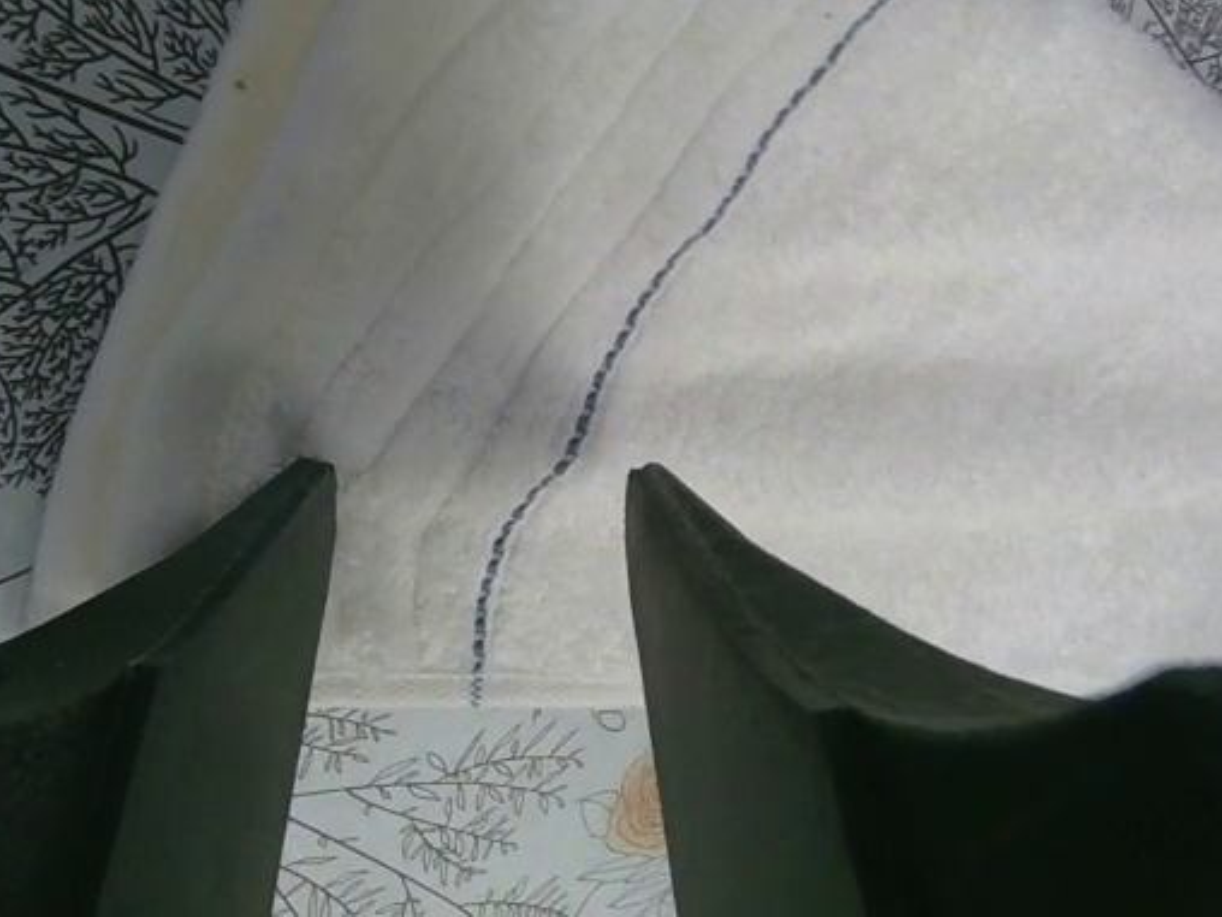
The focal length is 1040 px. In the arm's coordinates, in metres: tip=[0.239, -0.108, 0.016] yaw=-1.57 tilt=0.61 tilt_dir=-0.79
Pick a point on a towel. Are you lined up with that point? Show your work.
Towel: at (713, 188)
Spot straight below the gripper: (418, 417)
Error right in the picture ≈ 0.054 m
Error up in the picture ≈ 0.031 m
Picture right, in the arm's axes = (cos(yaw), sin(yaw)) = (cos(-1.57), sin(-1.57)) = (0.001, -1.000)
Picture up, in the arm's axes = (-sin(yaw), cos(yaw)) = (1.000, 0.001)
Move = error right · picture right + error up · picture up = 0.054 · (0.001, -1.000) + 0.031 · (1.000, 0.001) = (0.031, -0.054) m
Target = tip + move = (0.239, -0.108) + (0.031, -0.054) = (0.270, -0.162) m
Distance to move = √(0.031² + (-0.054)²) = 0.062 m
Lined up (within 0.02 m)? 0.062 ≥ 0.02, so no
